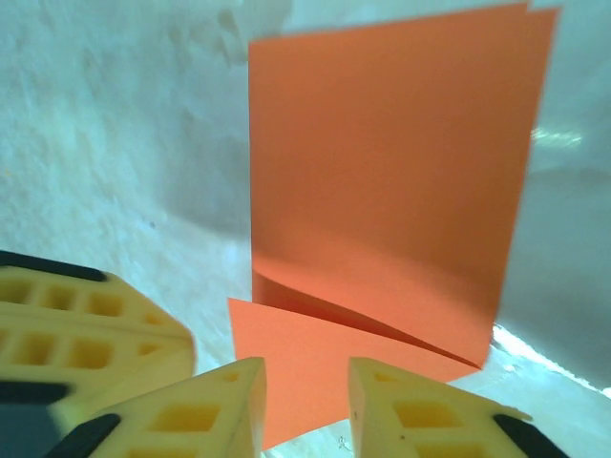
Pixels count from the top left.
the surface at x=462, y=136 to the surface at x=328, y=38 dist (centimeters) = 5.5
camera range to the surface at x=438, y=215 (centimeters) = 11.1
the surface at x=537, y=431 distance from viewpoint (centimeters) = 5.8
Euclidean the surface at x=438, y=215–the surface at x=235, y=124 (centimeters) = 9.1
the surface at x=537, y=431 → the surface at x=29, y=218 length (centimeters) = 43.9
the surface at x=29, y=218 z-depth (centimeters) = 36.6
